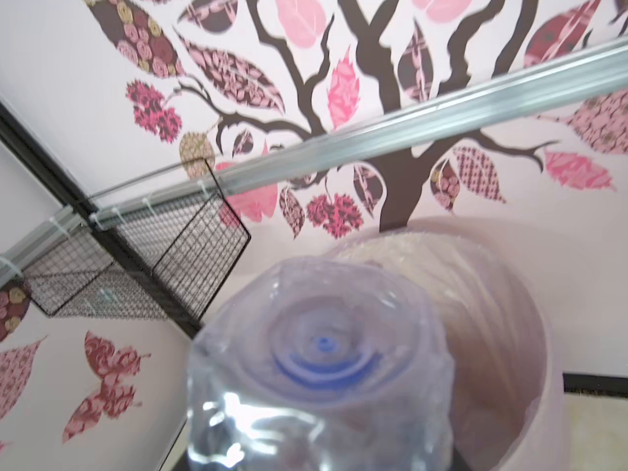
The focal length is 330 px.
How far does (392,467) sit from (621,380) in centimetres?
58.5

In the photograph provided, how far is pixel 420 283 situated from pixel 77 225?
0.613 metres

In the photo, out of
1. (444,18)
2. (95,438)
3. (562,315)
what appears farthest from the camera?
(95,438)

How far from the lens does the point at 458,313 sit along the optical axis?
0.411m

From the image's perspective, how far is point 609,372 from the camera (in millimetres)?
473

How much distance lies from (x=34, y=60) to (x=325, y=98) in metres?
0.430

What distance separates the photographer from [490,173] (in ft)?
1.219

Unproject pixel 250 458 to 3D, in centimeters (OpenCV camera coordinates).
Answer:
(-1.4, 4.5, 7.4)

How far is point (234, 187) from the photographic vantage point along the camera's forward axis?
0.455 metres

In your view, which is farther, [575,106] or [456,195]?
[456,195]

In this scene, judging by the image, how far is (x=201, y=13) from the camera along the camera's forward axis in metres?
0.351

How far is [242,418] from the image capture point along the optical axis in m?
0.078

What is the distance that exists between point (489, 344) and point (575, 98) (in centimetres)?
26.8

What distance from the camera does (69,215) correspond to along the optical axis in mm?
619

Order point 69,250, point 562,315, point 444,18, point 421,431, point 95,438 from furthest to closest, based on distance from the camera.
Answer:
point 95,438 → point 69,250 → point 562,315 → point 444,18 → point 421,431

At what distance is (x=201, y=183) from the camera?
18.31 inches

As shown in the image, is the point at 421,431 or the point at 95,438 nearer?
the point at 421,431

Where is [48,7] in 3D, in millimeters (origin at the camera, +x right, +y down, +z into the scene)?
(-326, -263, 405)

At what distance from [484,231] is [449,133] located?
0.557 ft

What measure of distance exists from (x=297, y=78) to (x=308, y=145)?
0.069 m

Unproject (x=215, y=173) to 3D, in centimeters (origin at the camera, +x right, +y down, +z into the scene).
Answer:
(-13.9, -8.3, 46.9)

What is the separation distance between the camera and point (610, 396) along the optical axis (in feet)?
1.485
